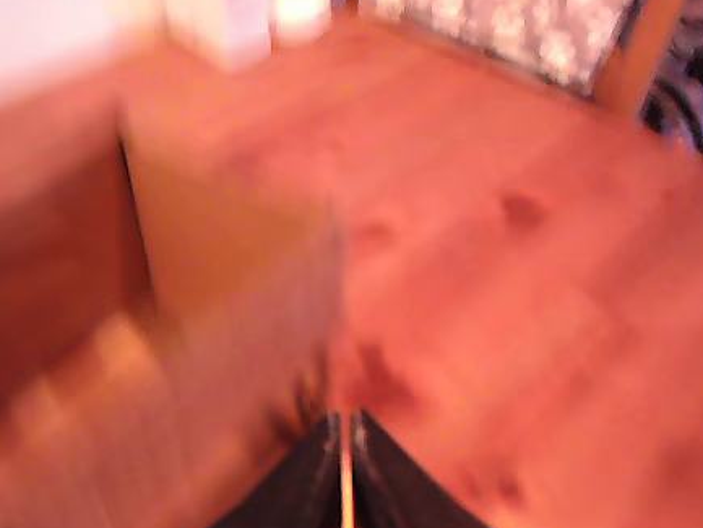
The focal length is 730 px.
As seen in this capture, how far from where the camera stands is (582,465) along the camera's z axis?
13.95 inches

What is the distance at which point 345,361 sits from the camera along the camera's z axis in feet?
1.262

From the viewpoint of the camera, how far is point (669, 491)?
350 millimetres

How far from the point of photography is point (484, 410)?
37.1 cm

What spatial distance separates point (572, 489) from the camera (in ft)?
1.132

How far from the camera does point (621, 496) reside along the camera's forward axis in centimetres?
34.6

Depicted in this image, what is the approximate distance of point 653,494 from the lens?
13.70 inches

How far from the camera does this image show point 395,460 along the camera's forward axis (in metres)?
0.108

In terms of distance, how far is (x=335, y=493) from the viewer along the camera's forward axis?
0.103 meters
